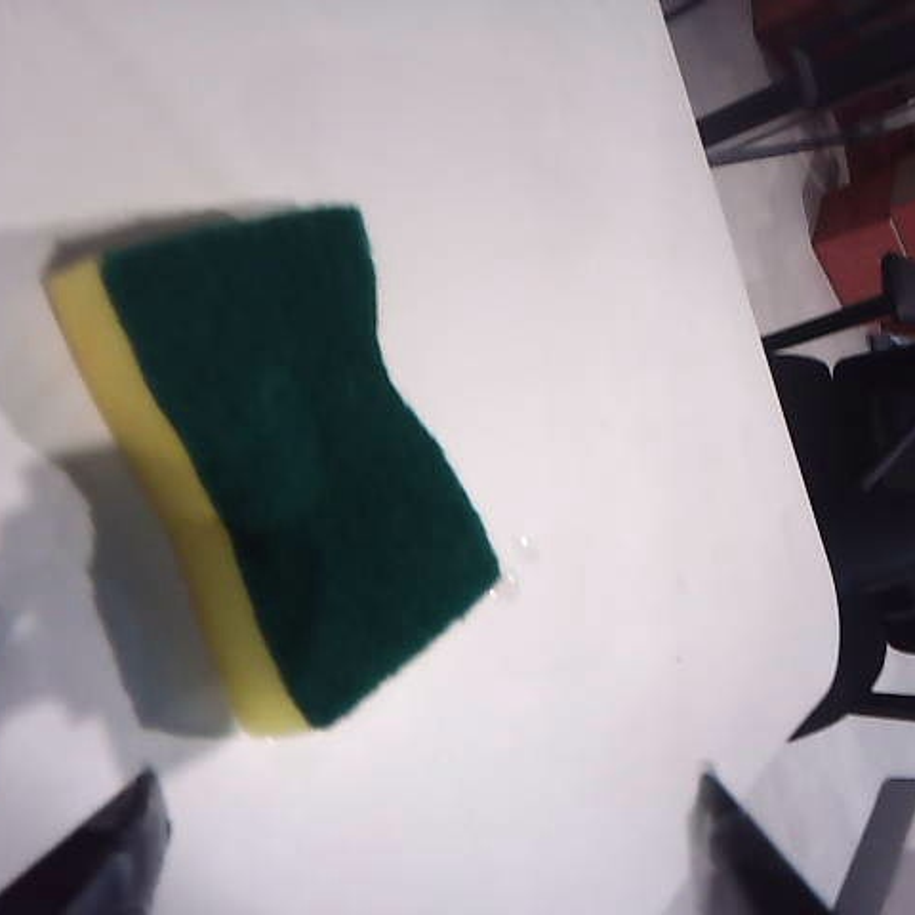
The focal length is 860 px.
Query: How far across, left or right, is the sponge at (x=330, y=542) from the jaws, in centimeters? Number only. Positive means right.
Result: -3.0
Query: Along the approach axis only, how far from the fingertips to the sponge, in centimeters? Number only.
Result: 9.0
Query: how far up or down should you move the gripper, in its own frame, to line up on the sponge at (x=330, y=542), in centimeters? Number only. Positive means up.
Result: -2.7
